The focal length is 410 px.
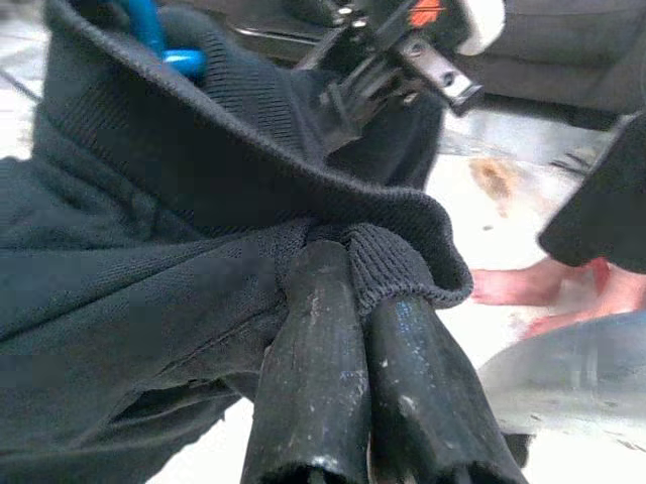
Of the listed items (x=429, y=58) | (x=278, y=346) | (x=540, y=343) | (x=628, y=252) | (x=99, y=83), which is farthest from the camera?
(x=628, y=252)

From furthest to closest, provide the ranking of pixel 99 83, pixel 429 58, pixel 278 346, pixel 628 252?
pixel 628 252 → pixel 429 58 → pixel 99 83 → pixel 278 346

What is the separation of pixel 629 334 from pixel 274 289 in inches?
10.63

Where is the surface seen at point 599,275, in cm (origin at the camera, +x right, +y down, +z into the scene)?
(55.3, 6.1, 80.2)

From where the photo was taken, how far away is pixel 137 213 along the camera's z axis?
0.357 feet

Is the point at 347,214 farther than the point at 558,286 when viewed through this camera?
No

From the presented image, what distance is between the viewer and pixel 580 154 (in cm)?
109.5

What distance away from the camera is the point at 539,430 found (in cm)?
33.3

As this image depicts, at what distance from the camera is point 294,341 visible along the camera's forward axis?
0.06 m

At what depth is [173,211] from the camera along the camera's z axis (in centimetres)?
11.1

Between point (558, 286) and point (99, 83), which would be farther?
point (558, 286)

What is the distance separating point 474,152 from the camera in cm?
108.8

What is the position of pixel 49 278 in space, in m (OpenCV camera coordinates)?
(-0.062, 0.008, 0.091)

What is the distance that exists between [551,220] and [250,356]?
2.522 ft

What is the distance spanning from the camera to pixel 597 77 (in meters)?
1.00

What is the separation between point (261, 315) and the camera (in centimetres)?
10.1

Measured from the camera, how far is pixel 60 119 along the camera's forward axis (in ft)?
0.33

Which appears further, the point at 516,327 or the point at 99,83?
the point at 516,327

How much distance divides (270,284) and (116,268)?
3.5 cm

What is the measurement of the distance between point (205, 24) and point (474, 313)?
85.1 cm

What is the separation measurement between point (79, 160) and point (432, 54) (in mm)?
143

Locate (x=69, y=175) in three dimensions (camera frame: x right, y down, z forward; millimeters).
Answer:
(-66, -18, 105)
